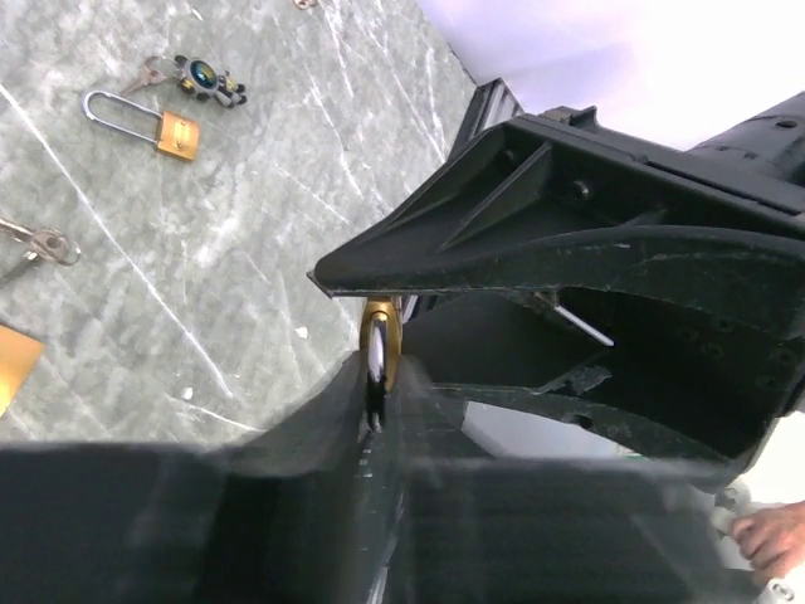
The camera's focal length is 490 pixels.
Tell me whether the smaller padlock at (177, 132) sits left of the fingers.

Yes

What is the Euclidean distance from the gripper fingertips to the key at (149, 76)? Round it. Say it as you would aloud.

Thirty-two centimetres

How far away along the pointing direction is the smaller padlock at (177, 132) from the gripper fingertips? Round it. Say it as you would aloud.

Twenty-three centimetres

